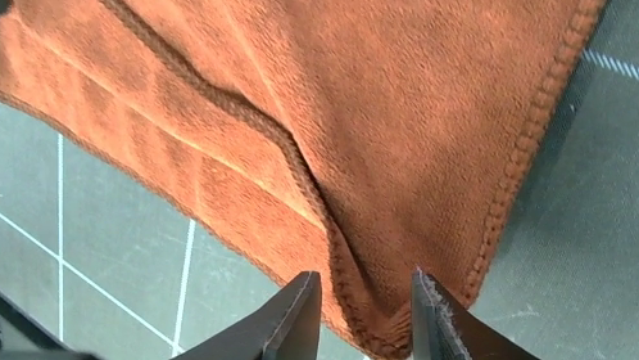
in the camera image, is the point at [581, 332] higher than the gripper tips no
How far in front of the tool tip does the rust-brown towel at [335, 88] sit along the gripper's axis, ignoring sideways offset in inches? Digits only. 2.4
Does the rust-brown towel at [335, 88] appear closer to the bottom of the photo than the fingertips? no
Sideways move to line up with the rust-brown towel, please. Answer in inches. left 0.4
